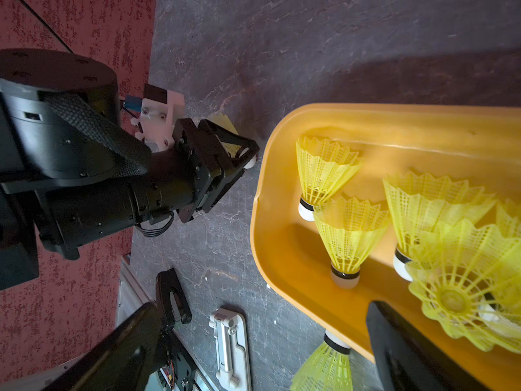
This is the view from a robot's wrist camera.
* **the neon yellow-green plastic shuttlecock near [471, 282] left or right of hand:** Right.
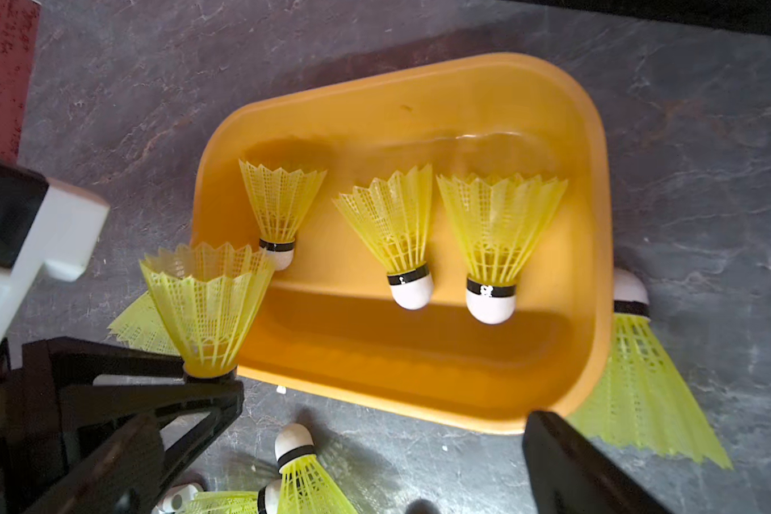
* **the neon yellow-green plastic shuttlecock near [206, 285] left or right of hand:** Left.
